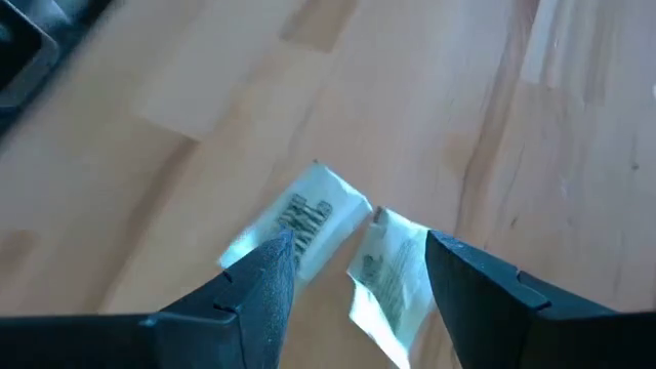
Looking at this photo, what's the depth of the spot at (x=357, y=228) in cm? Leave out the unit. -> 15
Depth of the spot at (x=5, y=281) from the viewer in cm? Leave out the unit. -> 15
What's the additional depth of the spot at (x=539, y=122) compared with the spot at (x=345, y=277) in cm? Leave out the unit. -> 2
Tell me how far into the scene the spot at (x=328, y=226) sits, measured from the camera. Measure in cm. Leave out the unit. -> 14
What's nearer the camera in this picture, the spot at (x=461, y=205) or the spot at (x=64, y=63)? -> spot at (x=461, y=205)
